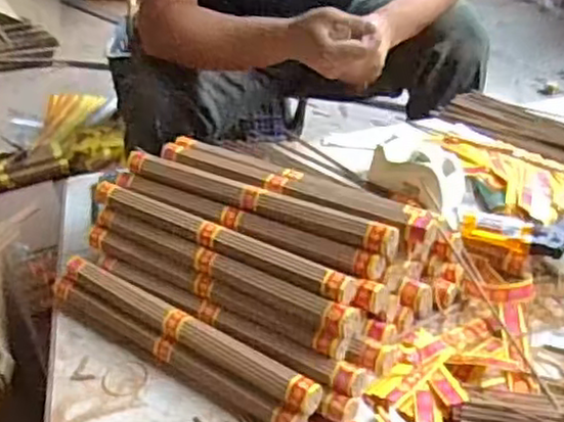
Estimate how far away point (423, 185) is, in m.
0.834
